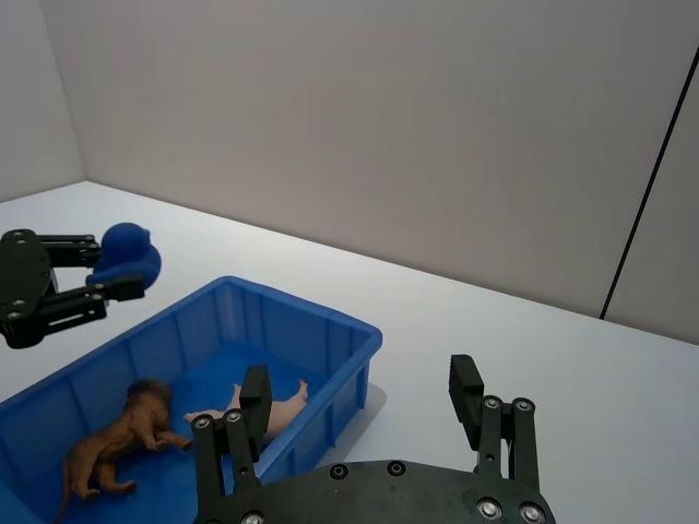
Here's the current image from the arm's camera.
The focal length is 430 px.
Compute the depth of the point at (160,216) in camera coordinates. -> 72.0 centimeters
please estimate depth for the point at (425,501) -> 10.0 centimeters
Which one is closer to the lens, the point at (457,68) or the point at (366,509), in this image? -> the point at (366,509)
